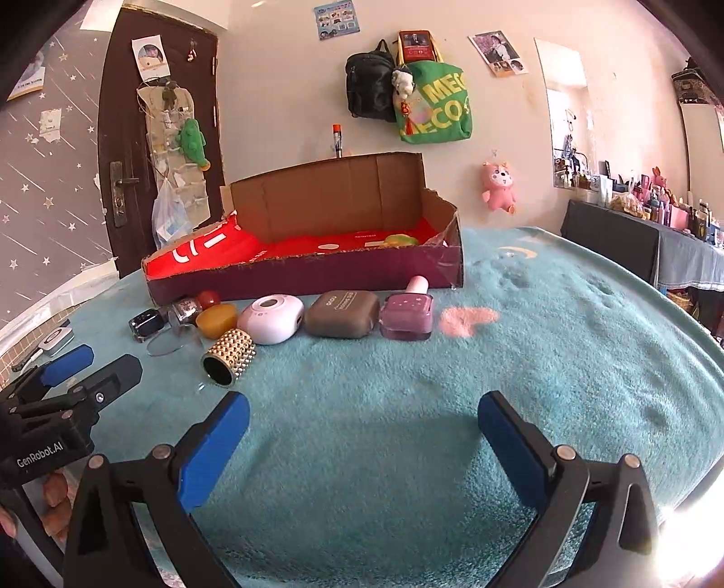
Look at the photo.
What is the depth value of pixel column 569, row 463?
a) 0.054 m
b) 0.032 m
a
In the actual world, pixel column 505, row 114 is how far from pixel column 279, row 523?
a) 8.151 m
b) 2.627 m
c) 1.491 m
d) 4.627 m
c
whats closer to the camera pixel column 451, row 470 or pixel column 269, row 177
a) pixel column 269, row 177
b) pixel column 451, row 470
b
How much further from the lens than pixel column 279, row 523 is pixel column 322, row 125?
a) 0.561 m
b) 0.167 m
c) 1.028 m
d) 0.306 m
c
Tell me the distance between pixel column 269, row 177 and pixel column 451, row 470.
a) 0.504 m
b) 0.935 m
a
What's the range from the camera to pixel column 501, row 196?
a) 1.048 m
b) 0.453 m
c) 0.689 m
a
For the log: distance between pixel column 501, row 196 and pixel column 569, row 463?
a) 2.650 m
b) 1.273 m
b
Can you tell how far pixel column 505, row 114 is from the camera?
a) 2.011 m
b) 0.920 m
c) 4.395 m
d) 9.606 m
b
